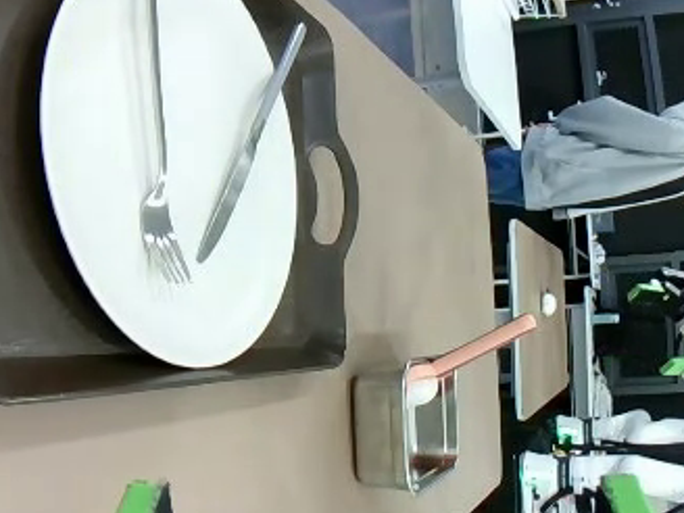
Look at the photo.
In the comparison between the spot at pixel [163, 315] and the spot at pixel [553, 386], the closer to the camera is the spot at pixel [163, 315].
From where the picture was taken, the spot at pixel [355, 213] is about 0.70 meters away.
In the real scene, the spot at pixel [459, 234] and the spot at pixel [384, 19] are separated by 2.77 meters, point to point.
